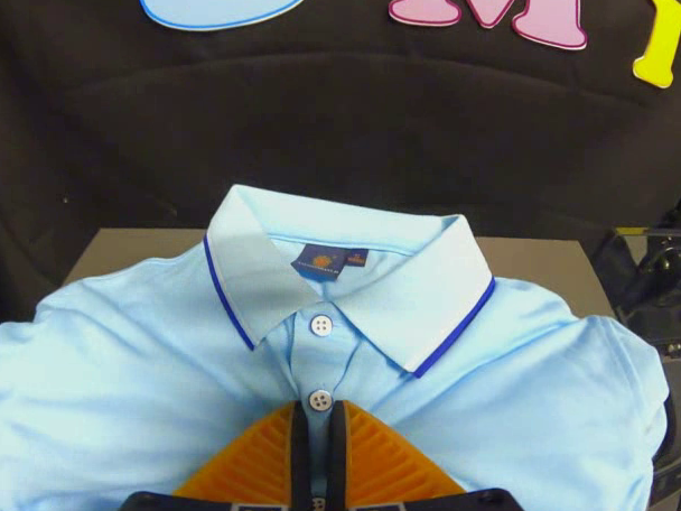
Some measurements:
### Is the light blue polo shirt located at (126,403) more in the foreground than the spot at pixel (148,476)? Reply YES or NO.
NO.

